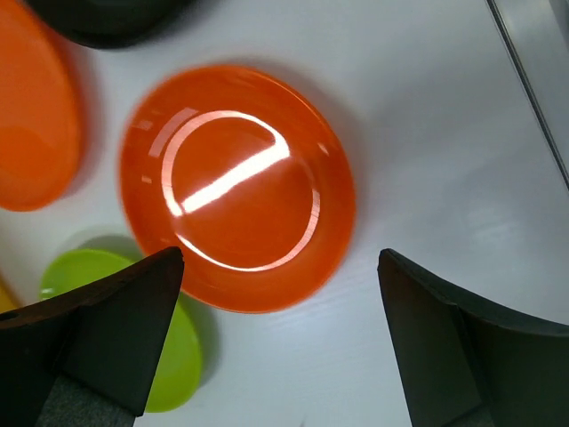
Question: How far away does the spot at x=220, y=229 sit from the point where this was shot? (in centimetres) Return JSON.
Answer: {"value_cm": 22.9}

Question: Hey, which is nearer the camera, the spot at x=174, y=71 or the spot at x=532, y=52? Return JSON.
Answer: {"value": "spot at x=532, y=52"}

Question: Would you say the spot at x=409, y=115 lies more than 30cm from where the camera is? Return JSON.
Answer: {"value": false}

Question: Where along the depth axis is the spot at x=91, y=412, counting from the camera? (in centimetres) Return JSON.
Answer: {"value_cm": 8.4}

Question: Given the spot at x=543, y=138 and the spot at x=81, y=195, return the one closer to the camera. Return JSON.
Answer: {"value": "spot at x=543, y=138"}

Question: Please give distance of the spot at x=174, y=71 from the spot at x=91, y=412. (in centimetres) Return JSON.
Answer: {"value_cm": 18.0}

